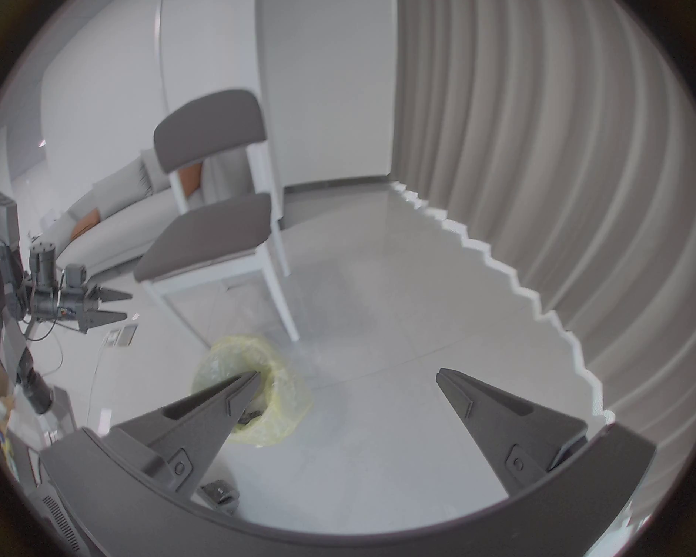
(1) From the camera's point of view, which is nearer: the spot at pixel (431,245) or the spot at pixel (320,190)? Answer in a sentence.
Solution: Measured from the camera, the closer of the spot at pixel (431,245) and the spot at pixel (320,190) is the spot at pixel (431,245).
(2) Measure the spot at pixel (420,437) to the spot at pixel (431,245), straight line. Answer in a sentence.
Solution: distance from the spot at pixel (420,437) to the spot at pixel (431,245) is roughly 103.8 cm
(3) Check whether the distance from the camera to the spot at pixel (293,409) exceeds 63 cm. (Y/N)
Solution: N
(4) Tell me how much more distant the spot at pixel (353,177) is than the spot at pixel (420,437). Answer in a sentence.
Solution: The distance from the camera to the spot at pixel (353,177) exceeds that to the spot at pixel (420,437) by 145.8 cm.
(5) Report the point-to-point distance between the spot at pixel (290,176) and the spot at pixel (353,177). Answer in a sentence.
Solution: The segment joining the spot at pixel (290,176) and the spot at pixel (353,177) has a length of 66.8 cm.
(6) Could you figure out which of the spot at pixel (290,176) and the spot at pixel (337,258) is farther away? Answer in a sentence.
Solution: Of the spot at pixel (290,176) and the spot at pixel (337,258), the one sitting further away is the spot at pixel (290,176).
